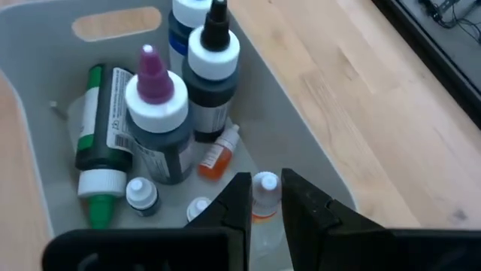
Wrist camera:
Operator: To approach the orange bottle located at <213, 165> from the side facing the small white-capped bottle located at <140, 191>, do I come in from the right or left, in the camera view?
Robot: Left.
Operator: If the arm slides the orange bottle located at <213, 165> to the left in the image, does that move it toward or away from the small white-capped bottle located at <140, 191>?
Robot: Toward.
